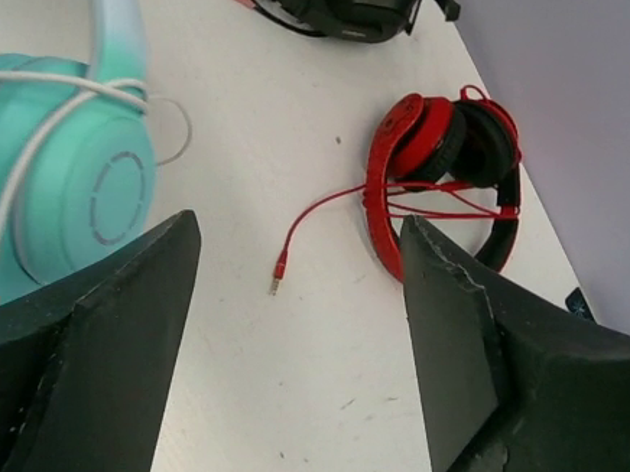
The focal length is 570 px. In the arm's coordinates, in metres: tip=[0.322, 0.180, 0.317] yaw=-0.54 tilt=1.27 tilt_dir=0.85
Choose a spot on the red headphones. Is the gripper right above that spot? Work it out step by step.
Red headphones: pixel (438, 173)
Going straight down, the gripper lands at: (99, 308)
Offset right in the image ≈ 0.246 m
Offset up in the image ≈ 0.120 m
Image right, in the arm's axes = (cos(yaw), sin(yaw)) = (cos(-0.54), sin(-0.54)) = (0.858, -0.514)
Image up, in the arm's axes = (-sin(yaw), cos(yaw)) = (0.514, 0.858)
Move = offset right × image right + offset up × image up = 0.246 × (0.858, -0.514) + 0.120 × (0.514, 0.858) = (0.273, -0.023) m
Goal = tip + move = (0.322, 0.180) + (0.273, -0.023) = (0.595, 0.157) m
Length of the move = √(0.273² + (-0.023)²) = 0.274 m
Lined up (within 0.02 m)? 0.274 ≥ 0.02, so no
